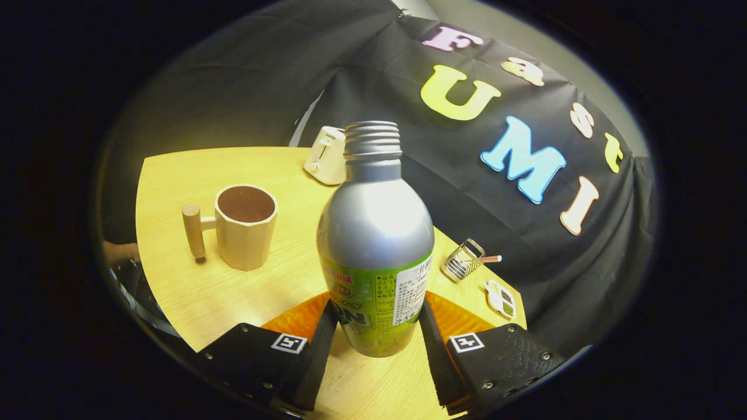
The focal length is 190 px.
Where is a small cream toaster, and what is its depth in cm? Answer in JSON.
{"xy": [327, 154], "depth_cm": 50.4}
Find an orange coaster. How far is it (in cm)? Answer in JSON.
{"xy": [296, 319], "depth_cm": 9.4}
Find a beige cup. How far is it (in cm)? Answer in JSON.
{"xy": [246, 227], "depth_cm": 18.5}
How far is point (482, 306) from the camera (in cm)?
40.2
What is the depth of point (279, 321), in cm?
8.8
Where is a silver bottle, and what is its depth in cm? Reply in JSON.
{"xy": [375, 233], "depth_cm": 7.6}
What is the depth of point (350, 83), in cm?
75.0
